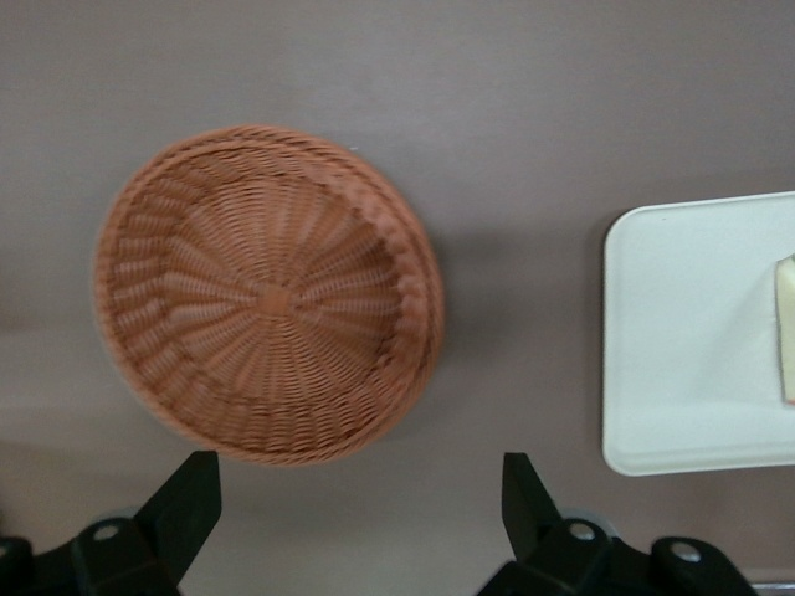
[request] what correction lines the end effector up with the basket located at (267, 292)? horizontal and vertical
[reply] 11 cm left, then 2 cm up
[request] The tray located at (697, 337): still ahead of the fingertips after they advance 12 cm in the direction they face? True or false?
[reply] true
[request] For this image, determine the depth of the basket located at (267, 292).
[reply] ~44 cm
